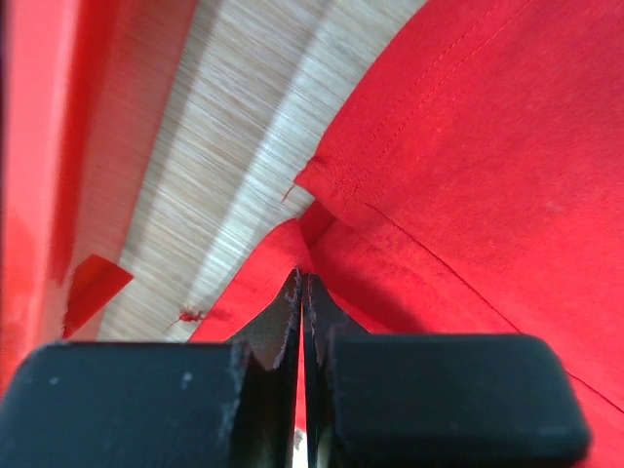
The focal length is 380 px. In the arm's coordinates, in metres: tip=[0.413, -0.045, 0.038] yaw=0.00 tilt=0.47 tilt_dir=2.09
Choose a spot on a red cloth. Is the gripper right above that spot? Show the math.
Red cloth: at (464, 175)
Where the gripper would land: (314, 260)
Error right in the picture ≈ 0.053 m
Error up in the picture ≈ 0.043 m
Picture right, in the arm's axes = (cos(yaw), sin(yaw)) = (cos(0.00), sin(0.00)) = (1.000, 0.000)
Picture up, in the arm's axes = (-sin(yaw), cos(yaw)) = (0.000, 1.000)
Move = error right * picture right + error up * picture up = 0.053 * (1.000, 0.000) + 0.043 * (0.000, 1.000) = (0.053, 0.043) m
New position = tip + move = (0.413, -0.045) + (0.053, 0.043) = (0.466, -0.002) m
Length of the move = sqrt(0.053^2 + 0.043^2) = 0.068 m
Lined up (within 0.02 m)? 0.068 >= 0.02, so no
